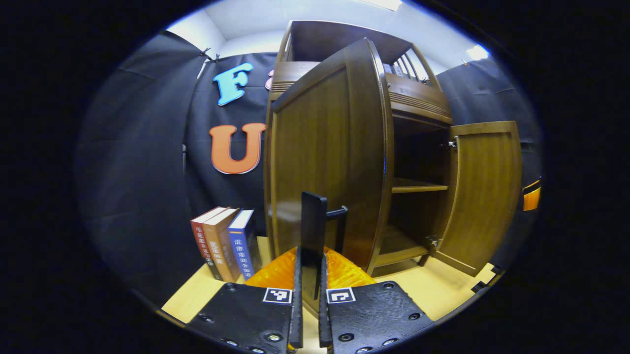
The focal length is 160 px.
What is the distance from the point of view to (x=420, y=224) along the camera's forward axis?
51.1 cm

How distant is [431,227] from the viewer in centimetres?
43.4

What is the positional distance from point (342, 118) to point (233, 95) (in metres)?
0.907

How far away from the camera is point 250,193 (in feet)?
2.541

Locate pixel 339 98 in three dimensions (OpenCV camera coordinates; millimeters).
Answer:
(28, -98, 144)

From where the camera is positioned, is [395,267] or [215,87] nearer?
[395,267]

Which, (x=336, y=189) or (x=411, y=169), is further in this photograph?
(x=411, y=169)

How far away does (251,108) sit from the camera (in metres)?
0.743

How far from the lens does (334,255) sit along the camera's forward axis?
111mm

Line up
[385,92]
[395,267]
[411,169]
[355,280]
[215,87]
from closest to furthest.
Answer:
[355,280] < [385,92] < [395,267] < [411,169] < [215,87]

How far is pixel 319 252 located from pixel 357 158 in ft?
0.307

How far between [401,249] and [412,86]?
639 mm

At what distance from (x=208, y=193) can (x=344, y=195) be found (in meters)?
0.866

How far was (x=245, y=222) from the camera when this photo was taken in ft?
1.211

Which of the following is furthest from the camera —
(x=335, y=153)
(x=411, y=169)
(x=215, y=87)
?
(x=215, y=87)

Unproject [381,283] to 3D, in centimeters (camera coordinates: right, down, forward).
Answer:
(3.6, 6.3, 6.1)

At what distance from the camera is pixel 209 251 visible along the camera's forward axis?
328 mm

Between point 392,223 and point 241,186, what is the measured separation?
32.44 inches

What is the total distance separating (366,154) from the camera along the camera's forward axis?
0.124 m

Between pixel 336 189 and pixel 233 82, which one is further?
pixel 233 82

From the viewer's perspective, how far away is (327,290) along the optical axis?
62 millimetres

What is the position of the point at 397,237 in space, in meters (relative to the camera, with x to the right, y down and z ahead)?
(0.367, 0.285, 0.571)

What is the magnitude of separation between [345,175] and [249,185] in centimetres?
72.4
